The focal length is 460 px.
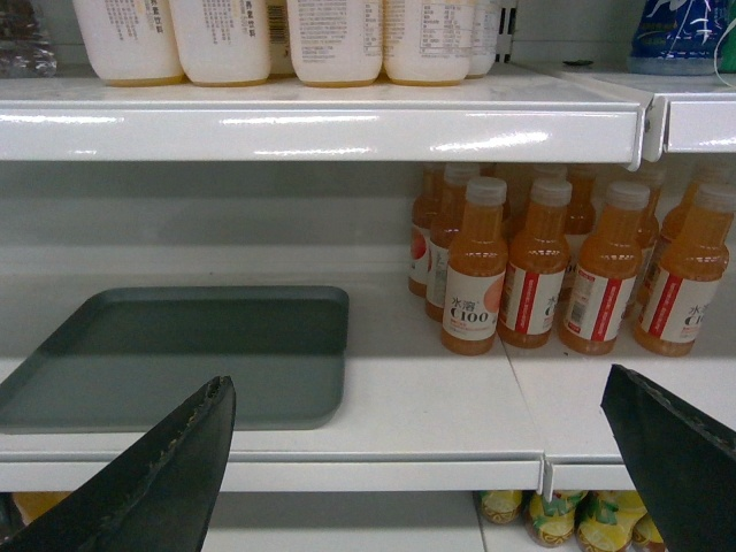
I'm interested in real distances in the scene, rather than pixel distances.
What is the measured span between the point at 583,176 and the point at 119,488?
0.56 meters

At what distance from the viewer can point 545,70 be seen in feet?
1.56

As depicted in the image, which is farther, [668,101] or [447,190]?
[447,190]

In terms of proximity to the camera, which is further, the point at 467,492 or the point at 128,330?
the point at 467,492

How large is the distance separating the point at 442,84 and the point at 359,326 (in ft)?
1.05

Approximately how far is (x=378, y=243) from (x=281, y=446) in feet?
1.12

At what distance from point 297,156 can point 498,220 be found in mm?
258

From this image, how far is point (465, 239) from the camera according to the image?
0.48 metres

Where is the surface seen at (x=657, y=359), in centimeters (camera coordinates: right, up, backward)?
(32.2, -8.7, -52.3)

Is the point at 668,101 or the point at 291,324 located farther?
the point at 291,324

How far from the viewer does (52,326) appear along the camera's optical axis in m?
0.58

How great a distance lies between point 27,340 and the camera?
0.56 meters

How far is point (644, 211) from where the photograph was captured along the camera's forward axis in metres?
0.49

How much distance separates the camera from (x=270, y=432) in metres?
0.42

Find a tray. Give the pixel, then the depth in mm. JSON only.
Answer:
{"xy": [253, 359], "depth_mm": 510}

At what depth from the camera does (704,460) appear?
0.245 ft

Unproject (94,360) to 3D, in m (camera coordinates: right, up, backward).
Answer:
(-0.315, -0.087, -0.514)

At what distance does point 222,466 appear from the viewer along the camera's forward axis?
0.310ft
